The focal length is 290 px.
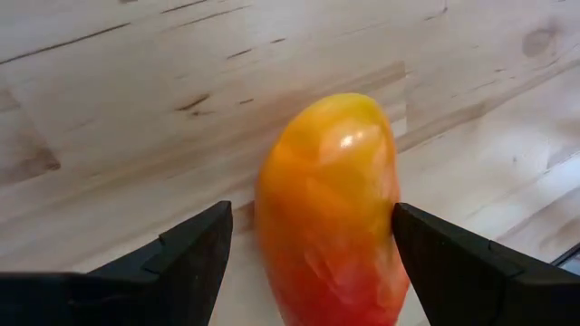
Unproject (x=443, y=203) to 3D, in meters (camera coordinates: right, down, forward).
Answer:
(0.107, 0.027, 0.205)

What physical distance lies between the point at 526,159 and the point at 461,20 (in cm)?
14.5

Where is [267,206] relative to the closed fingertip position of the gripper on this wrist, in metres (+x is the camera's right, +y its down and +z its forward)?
(-0.019, -0.003, 0.004)

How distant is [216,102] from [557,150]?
0.952 ft

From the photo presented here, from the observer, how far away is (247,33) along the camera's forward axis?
112mm

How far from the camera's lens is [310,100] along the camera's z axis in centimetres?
13.3

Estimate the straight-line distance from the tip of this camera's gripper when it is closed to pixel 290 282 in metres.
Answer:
0.029

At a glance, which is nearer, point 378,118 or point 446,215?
point 378,118

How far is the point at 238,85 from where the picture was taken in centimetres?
11.8

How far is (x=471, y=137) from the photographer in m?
0.193

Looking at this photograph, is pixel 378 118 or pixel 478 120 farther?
pixel 478 120

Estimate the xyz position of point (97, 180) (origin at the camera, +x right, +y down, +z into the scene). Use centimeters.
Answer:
(-7.2, 0.6, 10.8)

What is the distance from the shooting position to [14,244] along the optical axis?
10.4cm

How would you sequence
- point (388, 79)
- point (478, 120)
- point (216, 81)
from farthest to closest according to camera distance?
point (478, 120) > point (388, 79) > point (216, 81)

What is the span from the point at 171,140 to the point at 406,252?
95 millimetres

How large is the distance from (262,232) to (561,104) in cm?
25.7

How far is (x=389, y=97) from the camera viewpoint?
0.497 ft

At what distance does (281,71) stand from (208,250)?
78 mm

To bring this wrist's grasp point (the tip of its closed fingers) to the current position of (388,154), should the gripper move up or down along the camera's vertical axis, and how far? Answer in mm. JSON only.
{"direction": "up", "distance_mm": 23}

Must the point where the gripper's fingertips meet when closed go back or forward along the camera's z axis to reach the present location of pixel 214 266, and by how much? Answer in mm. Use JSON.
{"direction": "back", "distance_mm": 23}

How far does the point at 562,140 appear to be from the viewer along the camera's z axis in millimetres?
247

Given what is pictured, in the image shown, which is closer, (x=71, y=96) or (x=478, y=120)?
(x=71, y=96)

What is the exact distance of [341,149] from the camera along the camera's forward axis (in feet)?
0.337

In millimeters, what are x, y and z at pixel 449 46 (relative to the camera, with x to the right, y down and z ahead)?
(85, -64, 157)

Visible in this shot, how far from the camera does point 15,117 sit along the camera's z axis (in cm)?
9.2

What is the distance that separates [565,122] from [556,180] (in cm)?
6.2

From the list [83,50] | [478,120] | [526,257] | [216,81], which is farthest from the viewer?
[478,120]
